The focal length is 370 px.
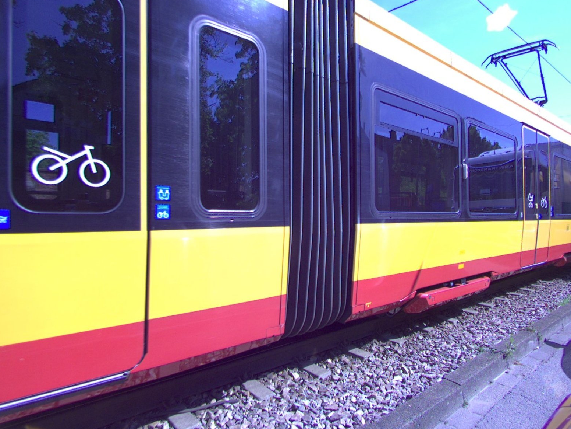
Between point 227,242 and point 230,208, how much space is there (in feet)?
0.79

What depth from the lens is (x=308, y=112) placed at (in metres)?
2.85

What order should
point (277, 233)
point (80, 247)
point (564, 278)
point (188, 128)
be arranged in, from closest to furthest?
1. point (80, 247)
2. point (188, 128)
3. point (277, 233)
4. point (564, 278)

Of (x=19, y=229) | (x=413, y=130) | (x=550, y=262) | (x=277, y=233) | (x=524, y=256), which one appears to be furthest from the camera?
(x=550, y=262)

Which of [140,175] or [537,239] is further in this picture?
[537,239]

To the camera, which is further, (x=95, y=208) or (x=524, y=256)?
(x=524, y=256)

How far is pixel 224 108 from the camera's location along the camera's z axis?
8.66 feet

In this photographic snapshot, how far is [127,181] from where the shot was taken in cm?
202

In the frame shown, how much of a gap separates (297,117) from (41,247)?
1.87 meters

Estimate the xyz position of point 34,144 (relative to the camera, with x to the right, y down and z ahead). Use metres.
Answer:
(-1.17, -0.31, 1.71)

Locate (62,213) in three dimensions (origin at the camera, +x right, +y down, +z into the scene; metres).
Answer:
(-1.12, -0.01, 1.84)

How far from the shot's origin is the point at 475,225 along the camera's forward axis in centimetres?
487

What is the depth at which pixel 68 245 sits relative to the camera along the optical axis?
1859 millimetres

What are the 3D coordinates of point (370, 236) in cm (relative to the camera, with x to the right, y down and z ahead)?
(79, 20, 342)

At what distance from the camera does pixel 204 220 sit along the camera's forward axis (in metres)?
2.40

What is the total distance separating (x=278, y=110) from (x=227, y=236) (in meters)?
0.98

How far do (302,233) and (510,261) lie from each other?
4.53m

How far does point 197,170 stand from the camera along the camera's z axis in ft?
8.12

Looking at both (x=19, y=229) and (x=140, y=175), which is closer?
(x=19, y=229)

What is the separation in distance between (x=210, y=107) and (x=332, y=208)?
130 cm

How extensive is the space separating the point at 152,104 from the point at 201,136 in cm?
35

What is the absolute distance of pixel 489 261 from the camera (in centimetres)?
523

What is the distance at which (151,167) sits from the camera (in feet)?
6.76
